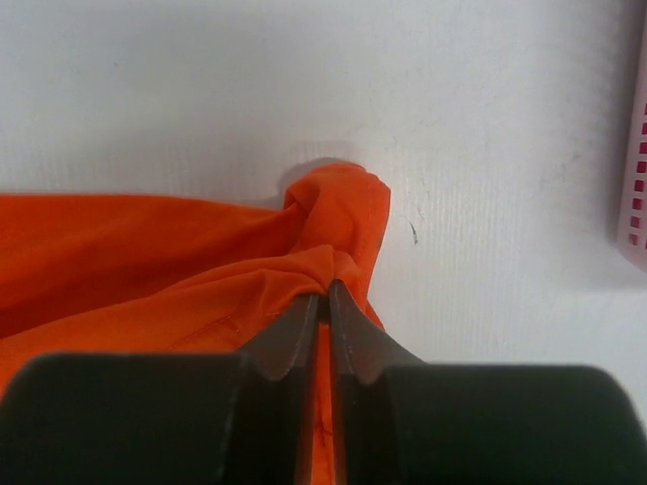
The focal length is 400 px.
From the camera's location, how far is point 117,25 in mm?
181

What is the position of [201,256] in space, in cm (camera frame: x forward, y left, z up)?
(19.9, 6.2, -0.4)

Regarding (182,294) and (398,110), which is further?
(398,110)

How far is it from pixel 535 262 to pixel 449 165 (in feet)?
0.285

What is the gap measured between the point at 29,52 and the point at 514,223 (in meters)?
0.267

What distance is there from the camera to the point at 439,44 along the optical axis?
20.8cm

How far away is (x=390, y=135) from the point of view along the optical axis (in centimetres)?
21.3

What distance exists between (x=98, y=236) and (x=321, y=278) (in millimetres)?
114

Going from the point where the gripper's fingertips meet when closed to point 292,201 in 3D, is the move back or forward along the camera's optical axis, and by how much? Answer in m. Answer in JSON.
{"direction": "forward", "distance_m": 0.053}

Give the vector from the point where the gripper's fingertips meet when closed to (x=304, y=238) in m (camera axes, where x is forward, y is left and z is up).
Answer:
(0.042, 0.008, 0.022)

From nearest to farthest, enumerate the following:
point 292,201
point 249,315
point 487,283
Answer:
point 249,315 → point 292,201 → point 487,283

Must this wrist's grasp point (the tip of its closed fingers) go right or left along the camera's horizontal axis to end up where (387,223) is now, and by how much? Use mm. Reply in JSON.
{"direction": "right", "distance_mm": 37}

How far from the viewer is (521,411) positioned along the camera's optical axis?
0.031 metres

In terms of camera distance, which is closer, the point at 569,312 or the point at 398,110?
the point at 398,110

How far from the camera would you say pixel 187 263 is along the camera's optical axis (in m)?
0.199

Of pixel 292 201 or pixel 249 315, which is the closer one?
pixel 249 315

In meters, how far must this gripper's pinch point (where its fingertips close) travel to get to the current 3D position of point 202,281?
0.067

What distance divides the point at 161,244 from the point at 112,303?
4.0 centimetres

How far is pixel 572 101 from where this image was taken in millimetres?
229

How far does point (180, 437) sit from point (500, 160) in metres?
0.238

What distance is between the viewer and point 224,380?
3.3 cm

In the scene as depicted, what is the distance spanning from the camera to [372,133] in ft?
0.692

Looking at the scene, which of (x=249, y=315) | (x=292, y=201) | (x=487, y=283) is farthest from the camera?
(x=487, y=283)

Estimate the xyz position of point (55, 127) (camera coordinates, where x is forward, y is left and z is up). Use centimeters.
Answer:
(18.5, 12.8, 5.7)

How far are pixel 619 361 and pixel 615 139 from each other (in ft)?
0.512

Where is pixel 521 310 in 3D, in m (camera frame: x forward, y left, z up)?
(0.253, -0.127, -0.041)

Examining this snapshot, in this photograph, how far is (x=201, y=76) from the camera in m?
0.191
